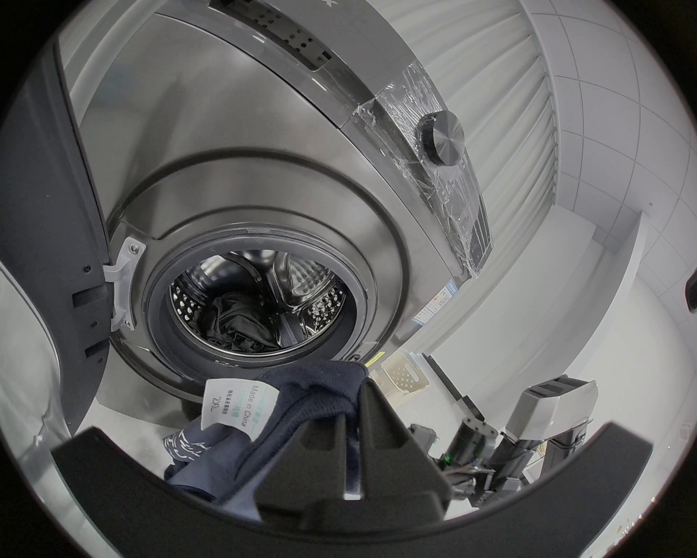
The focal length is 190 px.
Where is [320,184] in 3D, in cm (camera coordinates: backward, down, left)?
(-16.1, -8.6, 2.6)

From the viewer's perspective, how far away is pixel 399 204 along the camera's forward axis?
19.3 cm

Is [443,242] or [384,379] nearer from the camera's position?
[443,242]

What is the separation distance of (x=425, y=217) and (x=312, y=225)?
0.136 meters

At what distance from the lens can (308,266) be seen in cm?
53.8

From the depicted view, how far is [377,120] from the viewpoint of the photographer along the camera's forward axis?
0.131m

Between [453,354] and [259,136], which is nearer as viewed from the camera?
[259,136]

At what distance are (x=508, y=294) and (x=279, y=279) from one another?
2541 millimetres

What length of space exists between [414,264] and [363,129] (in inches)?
7.29

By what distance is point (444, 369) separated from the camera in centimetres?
213.9

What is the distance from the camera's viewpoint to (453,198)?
8.24 inches

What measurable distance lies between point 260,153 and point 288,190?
0.041 metres

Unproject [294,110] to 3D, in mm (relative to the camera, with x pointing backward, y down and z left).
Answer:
(-111, -128, 41)

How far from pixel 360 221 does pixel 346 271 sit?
0.205ft

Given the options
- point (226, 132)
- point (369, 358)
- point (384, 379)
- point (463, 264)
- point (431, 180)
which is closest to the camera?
point (226, 132)

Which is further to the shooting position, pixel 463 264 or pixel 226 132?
pixel 463 264

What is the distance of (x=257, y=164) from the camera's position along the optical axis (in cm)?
13.1

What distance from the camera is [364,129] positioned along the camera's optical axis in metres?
0.135

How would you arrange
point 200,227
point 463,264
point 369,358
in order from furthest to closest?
point 369,358, point 463,264, point 200,227

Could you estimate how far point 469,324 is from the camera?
2.091 m

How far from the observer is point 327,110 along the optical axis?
0.117 m

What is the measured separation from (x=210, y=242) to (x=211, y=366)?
0.865ft

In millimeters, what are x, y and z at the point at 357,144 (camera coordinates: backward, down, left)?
(-142, -116, -8)
